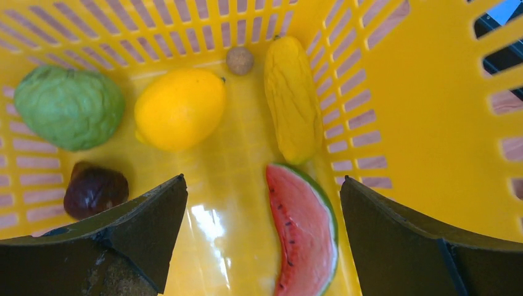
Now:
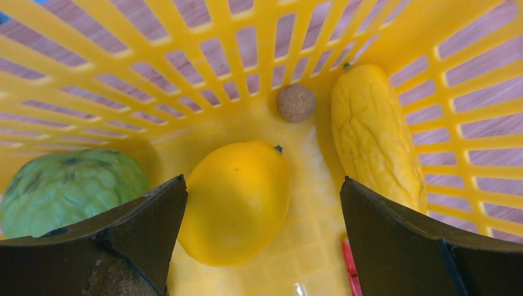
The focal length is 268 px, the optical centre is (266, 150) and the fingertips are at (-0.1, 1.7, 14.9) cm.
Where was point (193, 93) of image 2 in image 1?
[166, 33]
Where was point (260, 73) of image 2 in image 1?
[212, 27]
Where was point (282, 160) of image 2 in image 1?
[224, 88]
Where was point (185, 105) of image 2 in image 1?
[160, 46]
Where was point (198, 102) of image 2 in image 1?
[170, 46]
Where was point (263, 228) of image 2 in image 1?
[201, 123]
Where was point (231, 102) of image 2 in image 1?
[194, 54]
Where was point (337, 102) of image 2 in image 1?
[266, 59]
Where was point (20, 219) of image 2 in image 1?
[32, 96]
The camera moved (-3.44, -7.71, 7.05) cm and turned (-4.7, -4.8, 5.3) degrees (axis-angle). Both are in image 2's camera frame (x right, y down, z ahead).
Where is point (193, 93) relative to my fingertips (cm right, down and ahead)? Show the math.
Match in image 1: (166, 33)
Lens distortion: small
Without the rotation = (166, 33) rotated by (4.7, 4.8, -5.3) degrees = (176, 19)
Shift in y = 19 - 93 = -74 px
Pixels from centre = 19 - 150 = -131 px
Depth = (focal length × move down - pixels from centre × move ahead) / shift = (268 × (-7.71) - (-131) × 7.05) / (-74) = (-2066.28 - (-923.55)) / (-74) = -1142.73 / (-74) = 15.4 cm
Right of the camera = (x - centre x) × depth / focal length = (193 - 266) × 15.4 / 268 = -4.2 cm
Down from the camera = (y - centre y) × depth / focal length = (93 - 150) × 15.4 / 268 = -3.3 cm
From the fingertips = (right, down, depth) - fingertips = (-4.2, -3.3, 15.4) - (-0.1, 1.7, 14.9) = (-4.1, -5.0, 0.5) cm
Between the fingers? no
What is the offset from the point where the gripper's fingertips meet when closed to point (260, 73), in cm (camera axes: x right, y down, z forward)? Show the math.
Match in image 1: (212, 27)
Lens distortion: small
Without the rotation = (212, 27) rotated by (4.7, 4.8, -5.3) degrees = (221, 6)
Shift in y = 6 - 73 = -67 px
Pixels from centre = 6 - 150 = -144 px
Depth = (focal length × move down - pixels from centre × move ahead) / shift = (268 × (-7.71) - (-144) × 7.05) / (-67) = (-2066.28 - (-1015.2)) / (-67) = -1051.08 / (-67) = 15.7 cm
Right of the camera = (x - centre x) × depth / focal length = (260 - 266) × 15.7 / 268 = -0.4 cm
Down from the camera = (y - centre y) × depth / focal length = (73 - 150) × 15.7 / 268 = -4.5 cm
From the fingertips = (right, down, depth) - fingertips = (-0.4, -4.5, 15.7) - (-0.1, 1.7, 14.9) = (-0.3, -6.2, 0.8) cm
Between the fingers? no
